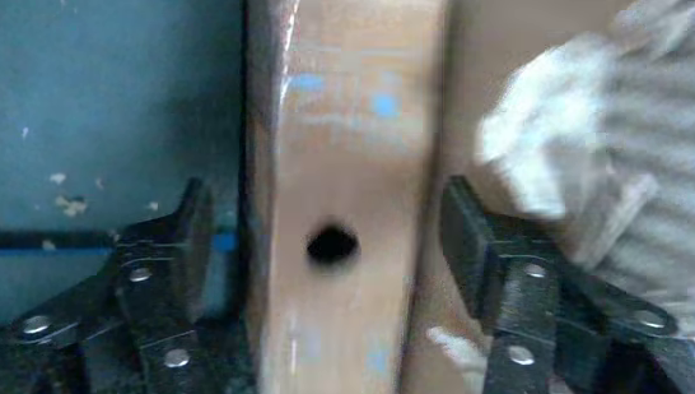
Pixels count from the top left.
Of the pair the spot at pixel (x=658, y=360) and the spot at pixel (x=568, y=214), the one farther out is the spot at pixel (x=568, y=214).
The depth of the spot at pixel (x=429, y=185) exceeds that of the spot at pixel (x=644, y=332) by 8.5 centimetres.
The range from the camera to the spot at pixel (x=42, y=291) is 25.1 centimetres.
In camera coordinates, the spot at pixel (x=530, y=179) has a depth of 14.1 centimetres.
